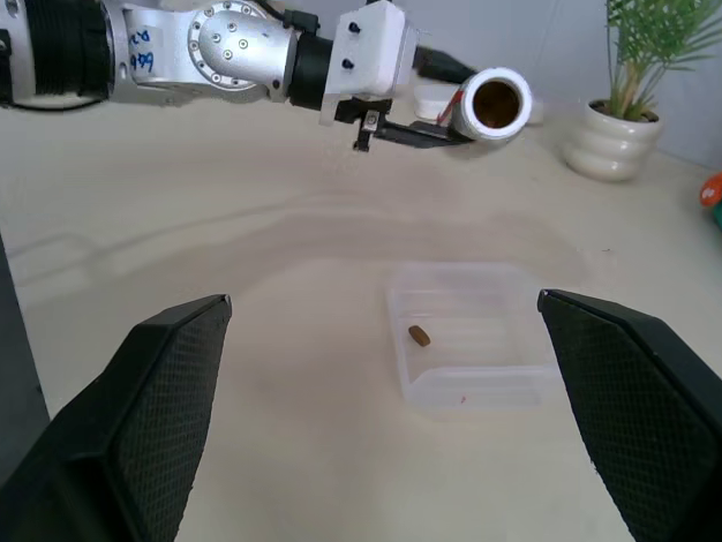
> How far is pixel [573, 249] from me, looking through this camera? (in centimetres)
about 47.4 cm
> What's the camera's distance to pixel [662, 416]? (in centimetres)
about 6.5 cm
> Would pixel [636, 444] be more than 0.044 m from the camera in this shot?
yes
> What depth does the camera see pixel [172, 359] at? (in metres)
about 0.071 m
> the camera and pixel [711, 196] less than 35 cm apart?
no
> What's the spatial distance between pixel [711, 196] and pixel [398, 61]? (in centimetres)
about 45.9 cm
